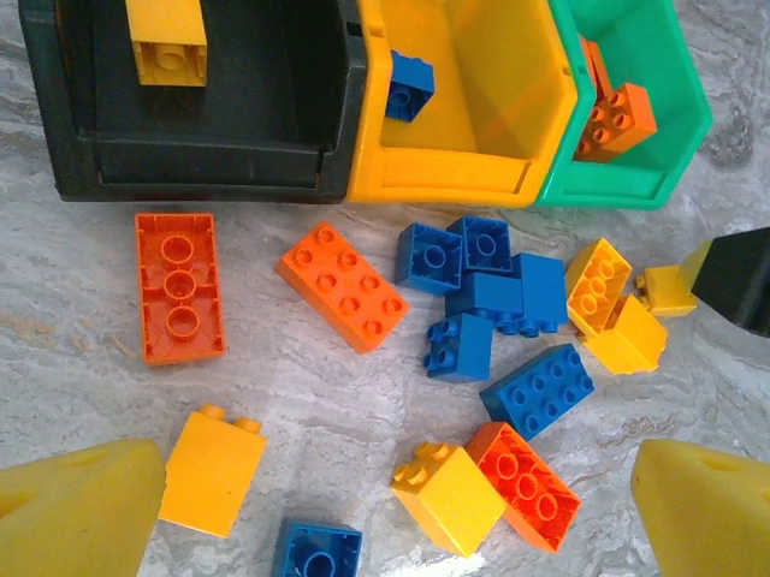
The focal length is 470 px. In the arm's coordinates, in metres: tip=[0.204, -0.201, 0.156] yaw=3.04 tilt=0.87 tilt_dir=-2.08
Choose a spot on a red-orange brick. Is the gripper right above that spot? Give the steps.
Red-orange brick: pixel (523, 486)
Where the gripper would land: (265, 455)
Error right in the image ≈ 0.134 m
Error up in the image ≈ -0.015 m
Image right, in the arm's axes = (cos(yaw), sin(yaw)) = (cos(3.04), sin(3.04)) = (-0.995, 0.101)
Image up, in the arm's axes = (-sin(yaw), cos(yaw)) = (-0.101, -0.995)
Move = error right × image right + error up × image up = 0.134 × (-0.995, 0.101) + (-0.015) × (-0.101, -0.995) = (-0.132, 0.028) m
New position = tip + move = (0.204, -0.201) + (-0.132, 0.028) = (0.072, -0.173) m
Length of the move = √((-0.132)² + 0.028²) = 0.135 m
Lined up (within 0.02 m)? 0.135 ≥ 0.02, so no
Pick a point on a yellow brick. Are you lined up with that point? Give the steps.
Yellow brick: pixel (449, 497)
Where the gripper would land: (265, 455)
Error right in the image ≈ 0.078 m
Error up in the image ≈ -0.017 m
Image right, in the arm's axes = (cos(yaw), sin(yaw)) = (cos(3.04), sin(3.04)) = (-0.995, 0.101)
Image up, in the arm's axes = (-sin(yaw), cos(yaw)) = (-0.101, -0.995)
Move = error right × image right + error up × image up = 0.078 × (-0.995, 0.101) + (-0.017) × (-0.101, -0.995) = (-0.076, 0.025) m
New position = tip + move = (0.204, -0.201) + (-0.076, 0.025) = (0.128, -0.176) m
Length of the move = √((-0.076)² + 0.025²) = 0.080 m
Lined up (within 0.02 m)? 0.080 ≥ 0.02, so no
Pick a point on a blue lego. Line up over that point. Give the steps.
Blue lego: pixel (410, 87)
Where the gripper would land: (265, 455)
Error right in the image ≈ 0.057 m
Error up in the image ≈ 0.200 m
Image right, in the arm's axes = (cos(yaw), sin(yaw)) = (cos(3.04), sin(3.04)) = (-0.995, 0.101)
Image up, in the arm's axes = (-sin(yaw), cos(yaw)) = (-0.101, -0.995)
Move = error right × image right + error up × image up = 0.057 × (-0.995, 0.101) + 0.200 × (-0.101, -0.995) = (-0.077, -0.193) m
New position = tip + move = (0.204, -0.201) + (-0.077, -0.193) = (0.127, -0.394) m
Length of the move = √((-0.077)² + (-0.193)²) = 0.208 m
Lined up before the move (within 0.02 m)? 0.208 ≥ 0.02, so no
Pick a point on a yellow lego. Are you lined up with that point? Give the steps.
Yellow lego: pixel (166, 40)
Where the gripper would land: (265, 455)
Error right in the image ≈ -0.067 m
Error up in the image ≈ 0.178 m
Image right, in the arm's axes = (cos(yaw), sin(yaw)) = (cos(3.04), sin(3.04)) = (-0.995, 0.101)
Image up, in the arm's axes = (-sin(yaw), cos(yaw)) = (-0.101, -0.995)
Move = error right × image right + error up × image up = -0.067 × (-0.995, 0.101) + 0.178 × (-0.101, -0.995) = (0.049, -0.184) m
New position = tip + move = (0.204, -0.201) + (0.049, -0.184) = (0.253, -0.385) m
Length of the move = √(0.049² + (-0.184)²) = 0.190 m
Lined up (within 0.02 m)? 0.190 ≥ 0.02, so no
